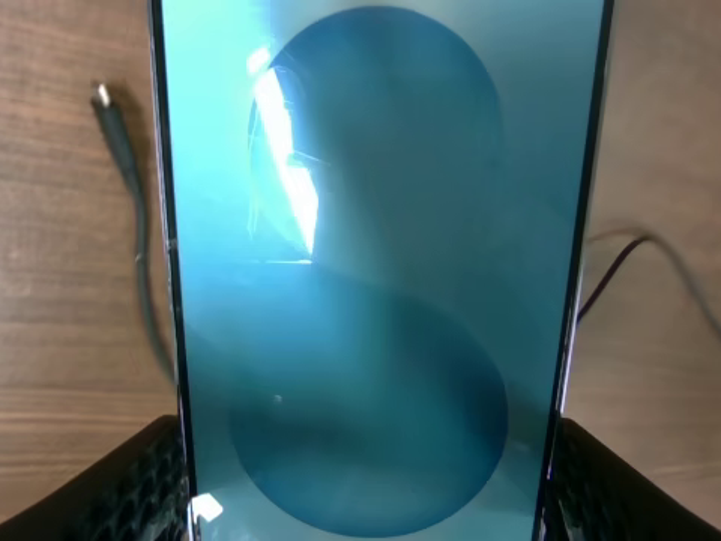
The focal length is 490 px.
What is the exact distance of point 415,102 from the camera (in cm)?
7.4

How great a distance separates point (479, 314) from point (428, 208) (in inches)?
0.81

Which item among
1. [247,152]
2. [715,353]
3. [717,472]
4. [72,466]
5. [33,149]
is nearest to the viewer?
[247,152]

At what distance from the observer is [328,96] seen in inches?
2.88

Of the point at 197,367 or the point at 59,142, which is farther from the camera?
the point at 59,142

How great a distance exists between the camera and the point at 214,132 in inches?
2.90

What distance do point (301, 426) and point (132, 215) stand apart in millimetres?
147

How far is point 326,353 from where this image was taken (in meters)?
0.084

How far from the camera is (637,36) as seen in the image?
22.3 cm

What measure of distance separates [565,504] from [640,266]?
27.3 centimetres

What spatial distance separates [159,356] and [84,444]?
6.8 cm

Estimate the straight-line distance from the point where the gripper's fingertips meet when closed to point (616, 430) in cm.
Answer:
41.6

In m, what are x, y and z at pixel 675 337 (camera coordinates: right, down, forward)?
(0.245, 0.052, 0.372)

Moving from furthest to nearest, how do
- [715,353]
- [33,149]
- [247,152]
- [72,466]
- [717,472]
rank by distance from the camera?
[717,472]
[715,353]
[72,466]
[33,149]
[247,152]

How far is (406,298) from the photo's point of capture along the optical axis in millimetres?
82

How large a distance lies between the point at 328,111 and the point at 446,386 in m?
0.051

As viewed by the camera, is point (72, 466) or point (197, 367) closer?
point (197, 367)

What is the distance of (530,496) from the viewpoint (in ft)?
0.302

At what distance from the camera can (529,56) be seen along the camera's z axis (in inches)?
2.89

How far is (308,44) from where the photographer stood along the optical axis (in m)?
0.071

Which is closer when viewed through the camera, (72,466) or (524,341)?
(524,341)

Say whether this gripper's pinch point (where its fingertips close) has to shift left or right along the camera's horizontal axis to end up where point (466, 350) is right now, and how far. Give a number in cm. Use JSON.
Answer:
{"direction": "right", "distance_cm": 1.8}

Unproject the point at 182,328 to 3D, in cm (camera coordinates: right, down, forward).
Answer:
(-3.0, 1.0, 8.2)

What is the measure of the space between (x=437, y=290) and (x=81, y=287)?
18.3cm

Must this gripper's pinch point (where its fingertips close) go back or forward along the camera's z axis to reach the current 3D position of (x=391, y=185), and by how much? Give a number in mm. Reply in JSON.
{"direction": "back", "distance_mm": 18}

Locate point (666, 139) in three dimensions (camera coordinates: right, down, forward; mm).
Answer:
(167, -72, 262)

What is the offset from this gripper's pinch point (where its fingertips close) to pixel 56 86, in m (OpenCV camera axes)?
(-0.105, -0.097, 0.072)
